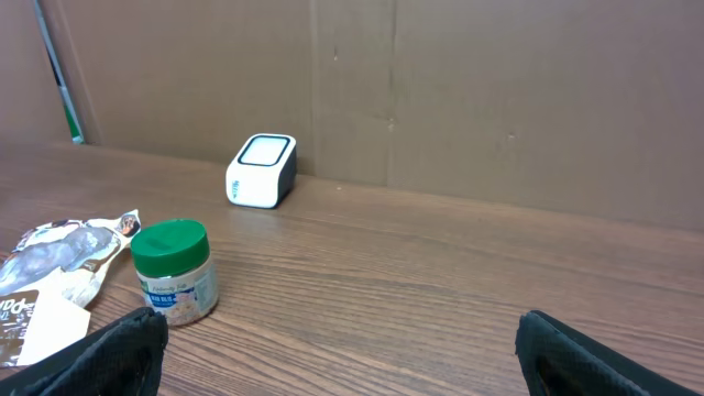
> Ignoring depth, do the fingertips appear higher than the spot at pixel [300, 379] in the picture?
Yes.
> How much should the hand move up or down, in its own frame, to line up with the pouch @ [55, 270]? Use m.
The gripper's vertical error to the pouch @ [55, 270], expressed in its own frame, is 0.150 meters down.
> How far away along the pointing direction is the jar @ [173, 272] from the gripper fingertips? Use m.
0.183 meters forward.
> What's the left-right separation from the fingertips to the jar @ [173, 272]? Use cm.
15.5 centimeters to the left to line up with the jar @ [173, 272].
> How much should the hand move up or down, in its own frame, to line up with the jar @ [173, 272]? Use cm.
The up/down move of the end effector in its own frame that lines it up with the jar @ [173, 272] is 11.9 centimeters down.
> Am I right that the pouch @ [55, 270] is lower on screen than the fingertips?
No.
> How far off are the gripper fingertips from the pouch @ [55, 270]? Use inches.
Something like 16.1 inches.
